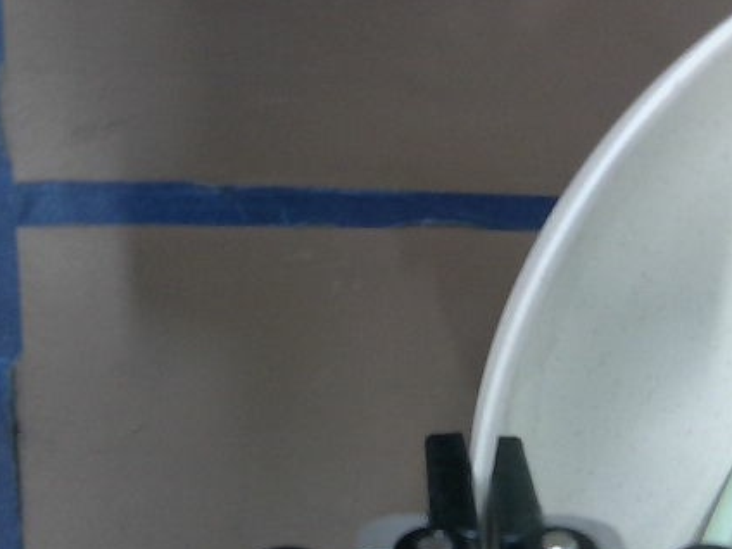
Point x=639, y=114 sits 13.0 cm from the camera.
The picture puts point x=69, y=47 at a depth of 17.9 cm.
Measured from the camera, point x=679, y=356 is 16.5 cm away.
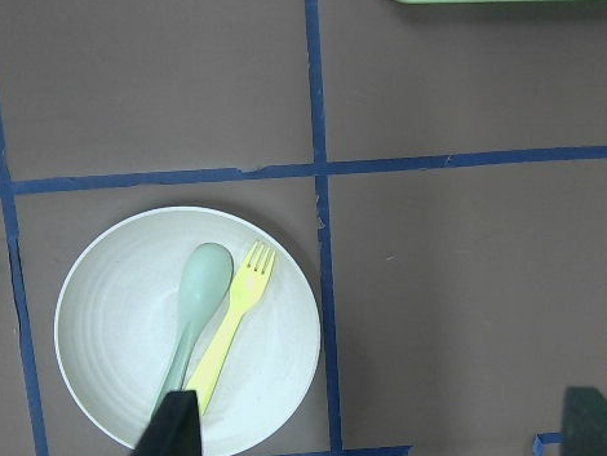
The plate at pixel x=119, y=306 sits 47.7 cm from the camera.
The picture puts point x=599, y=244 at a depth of 47.3 cm.
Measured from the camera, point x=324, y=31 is 45.5 cm away.
